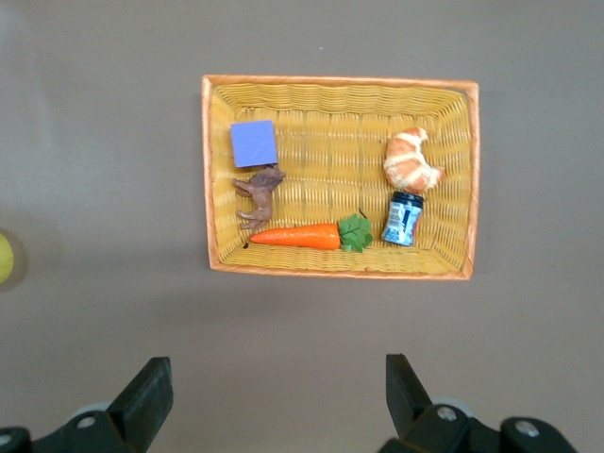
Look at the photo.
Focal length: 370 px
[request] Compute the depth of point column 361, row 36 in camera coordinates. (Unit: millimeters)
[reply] Roughly 564mm from the viewpoint.
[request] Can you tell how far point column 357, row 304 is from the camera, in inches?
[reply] Depth: 23.9in.
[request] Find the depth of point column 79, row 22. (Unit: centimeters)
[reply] It's roughly 56.9cm from the lens.
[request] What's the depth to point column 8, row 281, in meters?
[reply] It's about 0.615m away.
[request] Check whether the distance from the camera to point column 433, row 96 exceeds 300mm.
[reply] yes
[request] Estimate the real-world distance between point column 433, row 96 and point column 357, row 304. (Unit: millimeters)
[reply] They're about 341mm apart.
